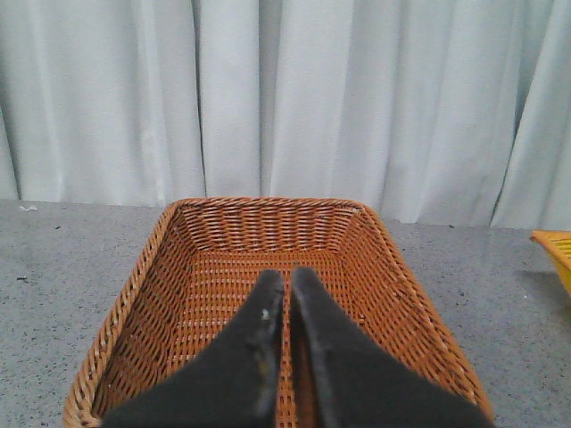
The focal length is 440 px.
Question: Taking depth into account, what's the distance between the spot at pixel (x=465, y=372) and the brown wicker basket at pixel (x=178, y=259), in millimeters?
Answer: 289

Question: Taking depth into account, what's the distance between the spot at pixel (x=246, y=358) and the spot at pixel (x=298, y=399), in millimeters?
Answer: 35

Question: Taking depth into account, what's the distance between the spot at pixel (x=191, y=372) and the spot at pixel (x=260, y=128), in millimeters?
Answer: 573

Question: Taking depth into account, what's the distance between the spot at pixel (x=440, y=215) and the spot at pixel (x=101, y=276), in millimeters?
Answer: 469

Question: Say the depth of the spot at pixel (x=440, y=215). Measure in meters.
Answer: 0.658

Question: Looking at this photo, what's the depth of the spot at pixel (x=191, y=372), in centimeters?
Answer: 6.5

